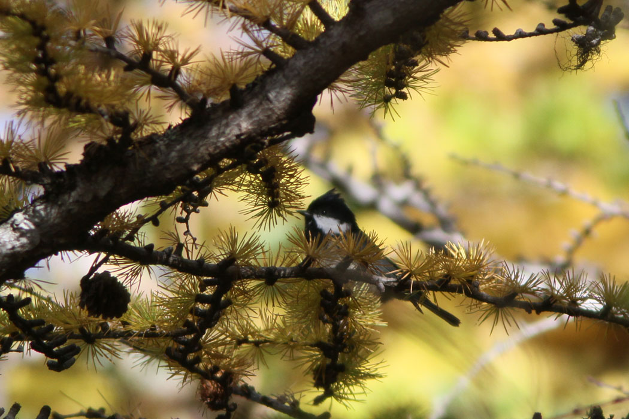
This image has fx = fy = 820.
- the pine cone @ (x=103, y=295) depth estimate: 18.3 inches
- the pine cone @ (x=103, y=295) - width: 1.1 inches
